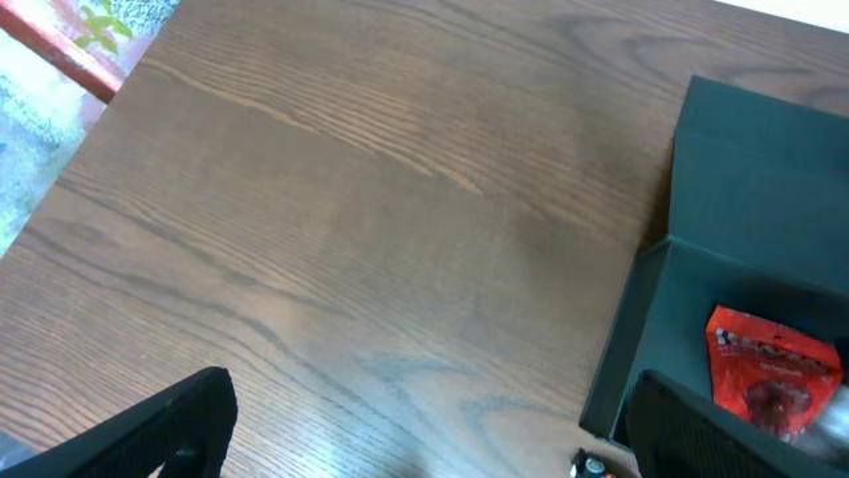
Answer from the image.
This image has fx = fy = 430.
Tell me how far into the scene the red biscuit pack at (776, 372) sits, measured from the camera. -> approximately 37.2 centimeters
left/right distance from the fingertips to the red biscuit pack at (776, 372) -> right 30.6 centimeters
